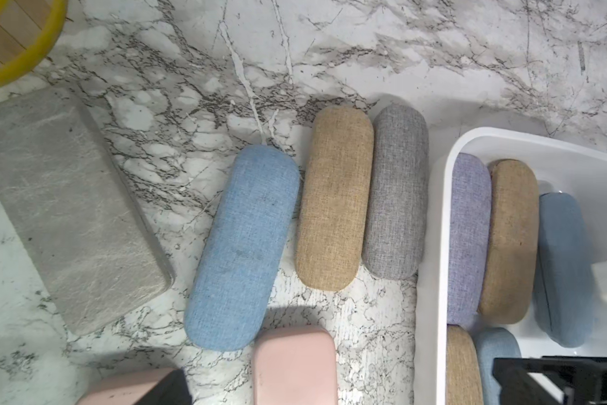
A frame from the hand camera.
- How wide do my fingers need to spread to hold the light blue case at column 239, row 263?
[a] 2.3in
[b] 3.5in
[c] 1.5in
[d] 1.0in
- a
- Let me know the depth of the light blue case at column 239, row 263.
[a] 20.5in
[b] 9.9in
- b
